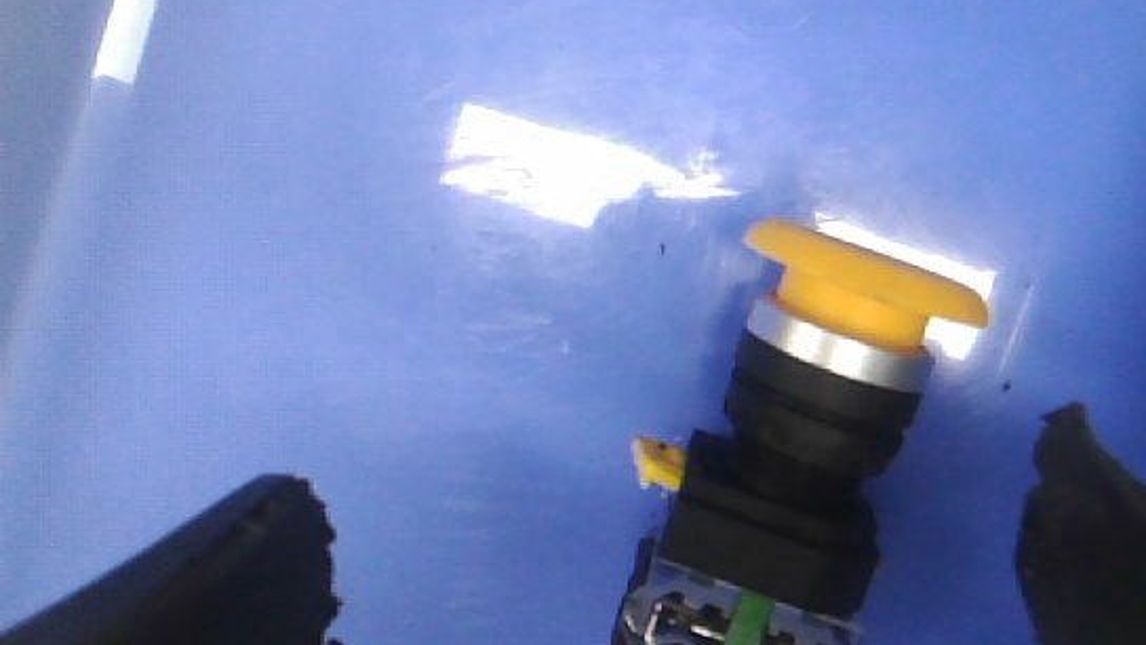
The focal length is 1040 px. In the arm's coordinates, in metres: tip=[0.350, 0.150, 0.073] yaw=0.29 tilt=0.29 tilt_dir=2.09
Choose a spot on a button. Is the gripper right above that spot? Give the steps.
Button: pixel (791, 490)
Going straight down, the gripper lands at: (685, 488)
Gap right in the image ≈ 0.017 m
Gap up in the image ≈ 0.000 m
Image right, in the arm's axes = (cos(yaw), sin(yaw)) = (cos(0.29), sin(0.29)) = (0.958, 0.286)
Image up, in the arm's axes = (-sin(yaw), cos(yaw)) = (-0.286, 0.958)
Move = gap right × image right + gap up × image up = 0.017 × (0.958, 0.286) + 0.000 × (-0.286, 0.958) = (0.016, 0.005) m
Target = tip + move = (0.350, 0.150) + (0.016, 0.005) = (0.366, 0.155) m
Distance to move = √(0.016² + 0.005²) = 0.017 m
Lined up (within 0.02 m)? 0.017 < 0.02, so yes
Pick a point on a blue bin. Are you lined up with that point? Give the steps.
Blue bin: pixel (380, 346)
Going straight down, the gripper lands at: (685, 488)
Gap right in the image ≈ -0.056 m
Gap up in the image ≈ 0.018 m
Image right, in the arm's axes = (cos(yaw), sin(yaw)) = (cos(0.29), sin(0.29)) = (0.958, 0.286)
Image up, in the arm's axes = (-sin(yaw), cos(yaw)) = (-0.286, 0.958)
Move = gap right × image right + gap up × image up = -0.056 × (0.958, 0.286) + 0.018 × (-0.286, 0.958) = (-0.059, 0.001) m
Target = tip + move = (0.350, 0.150) + (-0.059, 0.001) = (0.291, 0.151) m
Distance to move = √((-0.059)² + 0.001²) = 0.059 m
Lined up (within 0.02 m)? 0.059 ≥ 0.02, so no
